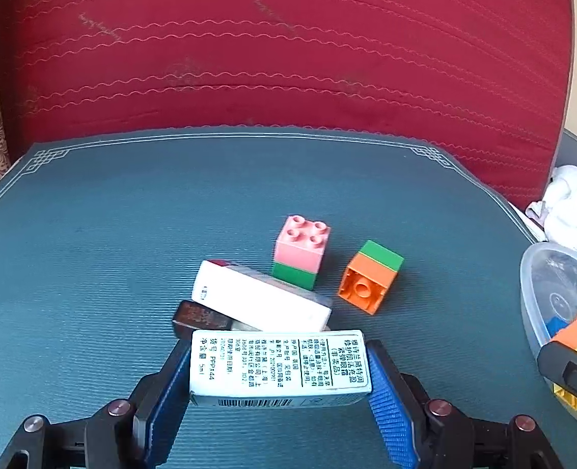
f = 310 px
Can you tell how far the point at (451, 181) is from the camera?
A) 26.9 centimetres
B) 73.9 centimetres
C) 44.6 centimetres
C
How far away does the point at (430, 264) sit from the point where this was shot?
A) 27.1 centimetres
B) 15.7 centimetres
A
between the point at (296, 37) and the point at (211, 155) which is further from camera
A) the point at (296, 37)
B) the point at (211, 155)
A
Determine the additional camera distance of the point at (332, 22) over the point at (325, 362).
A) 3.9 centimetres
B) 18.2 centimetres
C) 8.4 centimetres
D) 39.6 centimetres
D
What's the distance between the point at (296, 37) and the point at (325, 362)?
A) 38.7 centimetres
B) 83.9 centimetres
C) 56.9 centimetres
C
